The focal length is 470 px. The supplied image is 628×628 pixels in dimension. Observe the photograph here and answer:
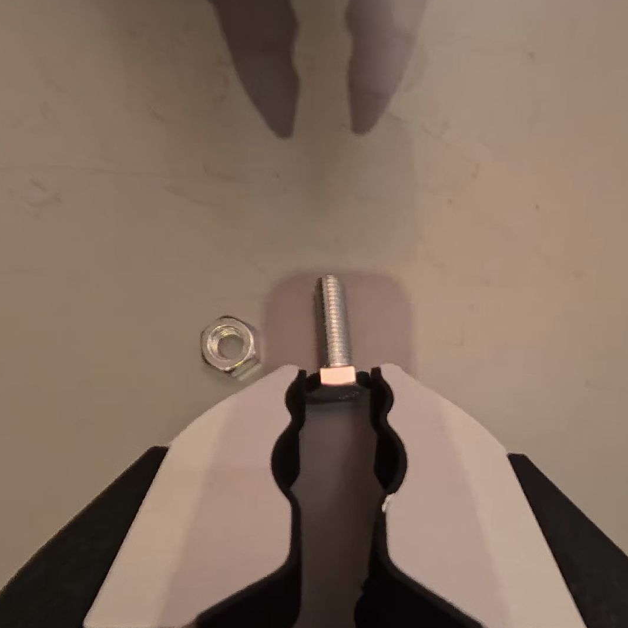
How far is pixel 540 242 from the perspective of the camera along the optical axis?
16.0 centimetres

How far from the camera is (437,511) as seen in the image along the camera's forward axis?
75 millimetres

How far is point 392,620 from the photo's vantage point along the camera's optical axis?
0.064m

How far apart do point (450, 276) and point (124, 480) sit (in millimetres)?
117

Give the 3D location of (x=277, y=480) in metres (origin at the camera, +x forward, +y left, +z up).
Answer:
(0.088, 0.007, -0.033)

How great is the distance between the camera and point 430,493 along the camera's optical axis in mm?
79

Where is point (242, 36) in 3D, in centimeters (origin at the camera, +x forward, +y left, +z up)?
(19.3, 2.5, 9.5)

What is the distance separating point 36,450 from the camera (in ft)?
0.493

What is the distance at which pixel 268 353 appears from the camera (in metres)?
0.155

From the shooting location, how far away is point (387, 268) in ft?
0.529

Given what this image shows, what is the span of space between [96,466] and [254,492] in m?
0.091

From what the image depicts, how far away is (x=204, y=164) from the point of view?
0.179 m

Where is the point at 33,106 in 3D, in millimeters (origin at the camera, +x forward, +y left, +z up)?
(191, 98, 69)

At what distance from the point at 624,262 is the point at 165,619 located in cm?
16.6

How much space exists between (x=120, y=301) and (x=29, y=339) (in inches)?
1.27

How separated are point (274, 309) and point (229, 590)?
0.347ft

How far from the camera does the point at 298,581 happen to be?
2.62 inches
